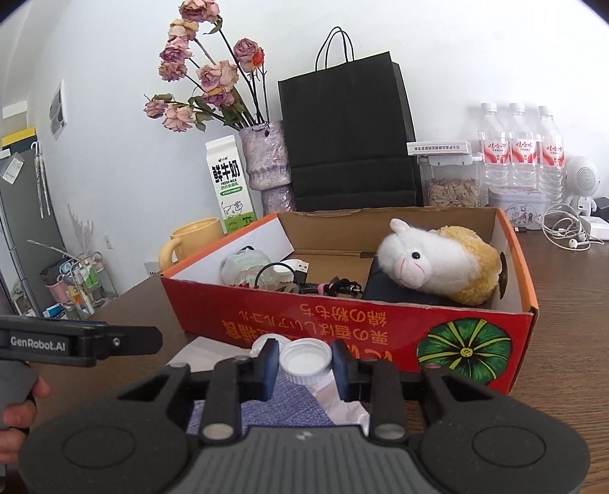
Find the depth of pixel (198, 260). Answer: 32.8 cm.
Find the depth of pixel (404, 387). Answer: 8.1 cm.
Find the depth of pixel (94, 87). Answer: 104.1 cm.
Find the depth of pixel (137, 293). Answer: 46.1 cm.
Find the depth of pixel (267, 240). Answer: 42.9 cm.
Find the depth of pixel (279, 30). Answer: 59.2 cm.
